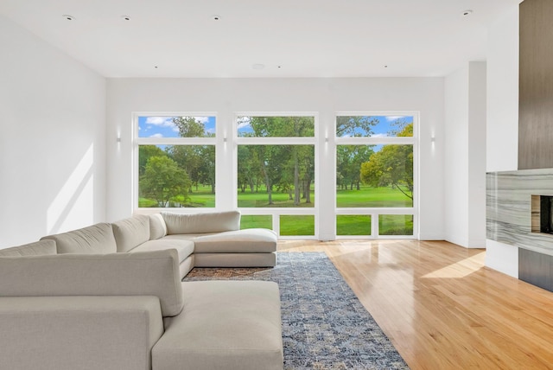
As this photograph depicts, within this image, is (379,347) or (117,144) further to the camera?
(117,144)

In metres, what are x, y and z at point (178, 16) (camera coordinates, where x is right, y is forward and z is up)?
(-1.24, 4.57, 2.13)

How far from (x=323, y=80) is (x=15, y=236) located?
18.7 ft

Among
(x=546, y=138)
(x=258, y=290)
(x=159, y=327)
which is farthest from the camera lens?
(x=546, y=138)

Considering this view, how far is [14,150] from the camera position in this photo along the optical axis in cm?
470

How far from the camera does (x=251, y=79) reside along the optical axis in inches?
282

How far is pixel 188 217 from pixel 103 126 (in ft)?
9.75

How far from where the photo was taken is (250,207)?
24.0ft

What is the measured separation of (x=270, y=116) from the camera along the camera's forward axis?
24.2ft

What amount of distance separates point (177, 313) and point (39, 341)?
0.60 m

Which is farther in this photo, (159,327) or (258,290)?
(258,290)

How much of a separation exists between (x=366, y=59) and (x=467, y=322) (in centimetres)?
453

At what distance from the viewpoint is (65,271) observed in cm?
173

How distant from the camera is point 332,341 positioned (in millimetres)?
2617

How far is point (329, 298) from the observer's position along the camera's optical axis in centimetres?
360

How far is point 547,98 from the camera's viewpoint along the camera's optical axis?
12.8 feet

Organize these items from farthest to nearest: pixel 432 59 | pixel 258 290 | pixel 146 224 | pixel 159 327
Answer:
pixel 432 59, pixel 146 224, pixel 258 290, pixel 159 327

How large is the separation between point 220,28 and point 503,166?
4.16 meters

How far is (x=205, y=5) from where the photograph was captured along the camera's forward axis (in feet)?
14.1

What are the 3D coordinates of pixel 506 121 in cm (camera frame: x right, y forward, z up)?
(295, 461, 81)

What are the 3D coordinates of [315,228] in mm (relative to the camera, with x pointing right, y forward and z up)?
(800, 7332, -888)

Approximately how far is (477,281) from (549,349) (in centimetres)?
182

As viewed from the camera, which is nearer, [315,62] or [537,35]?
[537,35]
